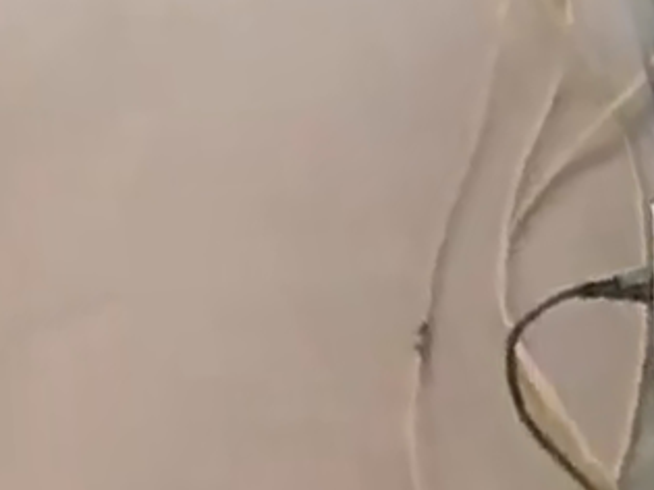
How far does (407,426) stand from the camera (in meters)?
1.994

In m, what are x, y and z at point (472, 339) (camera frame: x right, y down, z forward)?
(0.171, 0.111, 1.907)

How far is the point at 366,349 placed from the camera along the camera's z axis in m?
1.965

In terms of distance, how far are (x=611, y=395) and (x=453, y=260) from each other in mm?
319

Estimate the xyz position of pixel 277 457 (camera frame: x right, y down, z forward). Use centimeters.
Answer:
(-6.0, 26.6, 207.9)

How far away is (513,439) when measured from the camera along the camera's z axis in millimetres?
1943

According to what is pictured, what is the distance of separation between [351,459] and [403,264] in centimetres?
28.3

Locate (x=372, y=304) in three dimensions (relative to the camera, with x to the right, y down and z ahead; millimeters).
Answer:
(55, 69, 1923)

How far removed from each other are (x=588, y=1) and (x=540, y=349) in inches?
33.64

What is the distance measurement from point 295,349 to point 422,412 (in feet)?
0.571

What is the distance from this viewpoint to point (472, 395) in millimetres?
1938

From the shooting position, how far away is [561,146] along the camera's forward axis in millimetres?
2040

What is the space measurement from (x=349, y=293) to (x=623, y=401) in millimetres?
428

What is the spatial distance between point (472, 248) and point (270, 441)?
16.00 inches

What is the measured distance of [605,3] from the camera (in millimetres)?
2346

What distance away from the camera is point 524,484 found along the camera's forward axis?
6.407 feet

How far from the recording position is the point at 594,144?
1978 millimetres

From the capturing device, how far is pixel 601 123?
6.472 feet
